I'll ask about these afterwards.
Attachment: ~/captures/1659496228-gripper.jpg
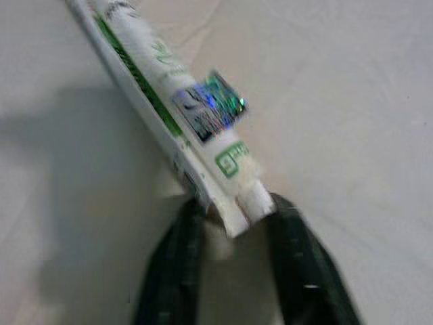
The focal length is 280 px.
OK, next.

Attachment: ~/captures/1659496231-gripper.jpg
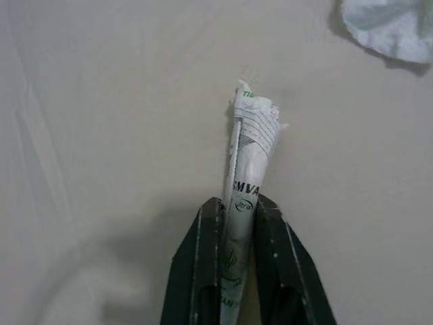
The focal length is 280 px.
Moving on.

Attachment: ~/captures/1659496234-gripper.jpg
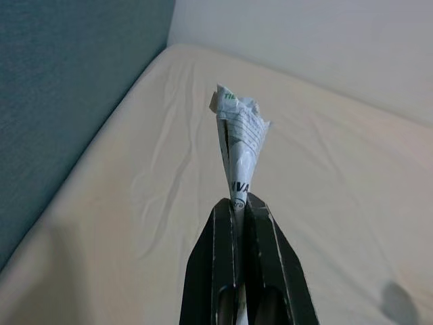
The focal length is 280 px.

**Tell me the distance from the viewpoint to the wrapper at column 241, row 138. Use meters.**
0.11 m

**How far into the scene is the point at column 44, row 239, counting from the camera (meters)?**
0.25 m

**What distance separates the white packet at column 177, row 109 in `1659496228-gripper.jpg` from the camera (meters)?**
0.10 m

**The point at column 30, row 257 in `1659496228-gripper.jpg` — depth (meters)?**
0.09 m

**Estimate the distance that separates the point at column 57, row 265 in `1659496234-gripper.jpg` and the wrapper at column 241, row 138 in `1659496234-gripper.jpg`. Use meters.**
0.21 m

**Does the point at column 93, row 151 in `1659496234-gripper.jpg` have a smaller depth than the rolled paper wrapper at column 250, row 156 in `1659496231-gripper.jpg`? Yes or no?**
No

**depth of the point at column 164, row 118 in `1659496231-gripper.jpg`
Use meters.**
0.14 m

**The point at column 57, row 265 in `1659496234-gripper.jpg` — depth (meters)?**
0.23 m

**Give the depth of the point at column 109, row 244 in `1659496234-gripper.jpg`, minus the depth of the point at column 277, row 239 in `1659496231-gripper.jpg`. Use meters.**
0.18 m

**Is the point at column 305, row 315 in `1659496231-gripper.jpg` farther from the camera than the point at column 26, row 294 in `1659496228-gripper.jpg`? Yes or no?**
No

